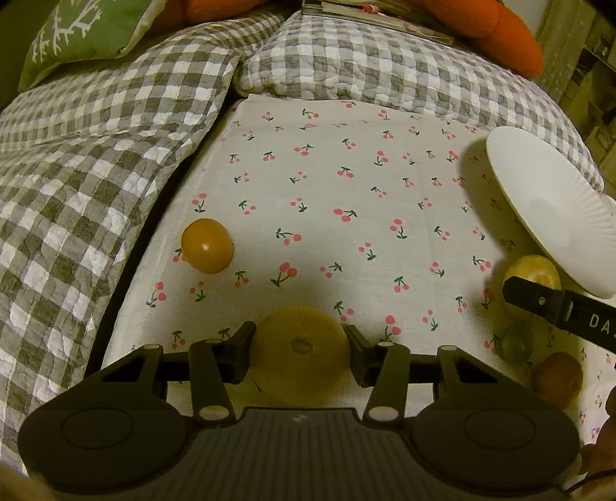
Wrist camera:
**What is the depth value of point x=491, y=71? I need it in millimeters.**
265 mm.

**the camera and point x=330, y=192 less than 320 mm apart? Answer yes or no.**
Yes.

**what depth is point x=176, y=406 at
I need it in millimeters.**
138 mm.

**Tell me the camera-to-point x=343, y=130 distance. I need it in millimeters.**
253 mm.

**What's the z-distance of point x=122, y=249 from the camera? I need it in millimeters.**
163 mm.

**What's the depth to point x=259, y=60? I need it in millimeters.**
258 mm.

